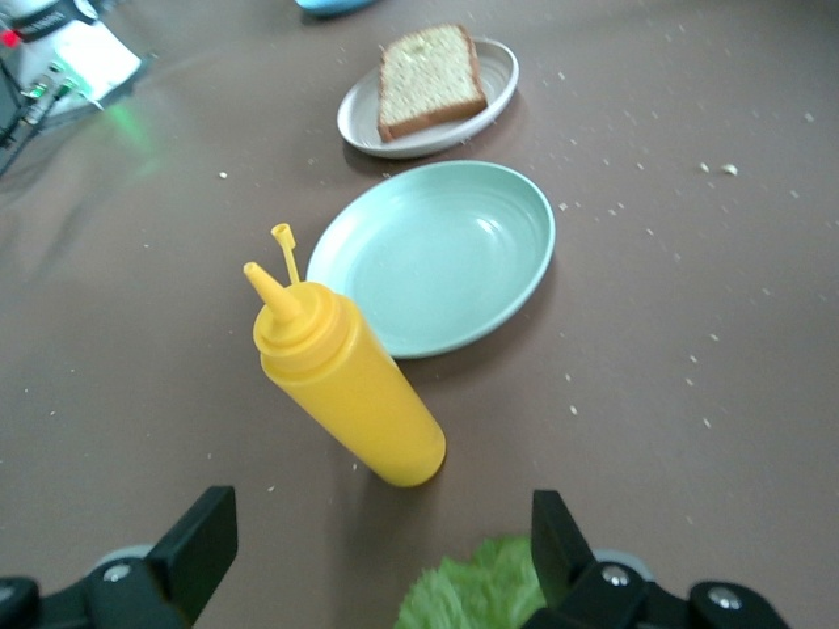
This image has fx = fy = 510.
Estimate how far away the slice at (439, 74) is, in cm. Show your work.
Physical size ≈ 10.9 cm
Endpoints: (379, 93), (478, 62)
Size in pixels = √((478 − 379)² + (93 − 62)²) = 104 px
Distance = focal length × physical size / size in pixels = 510 × 10.9 / 104 = 53.5 cm
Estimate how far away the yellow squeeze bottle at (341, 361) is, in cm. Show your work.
Physical size ≈ 4.3 cm
Endpoints: (297, 400), (373, 334)
Size in pixels = √((373 − 297)² + (400 − 334)²) = 101 px
Distance = focal length × physical size / size in pixels = 510 × 4.3 / 101 = 21.7 cm
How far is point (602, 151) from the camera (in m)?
0.431
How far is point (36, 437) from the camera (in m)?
0.437
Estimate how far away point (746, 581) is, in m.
0.229
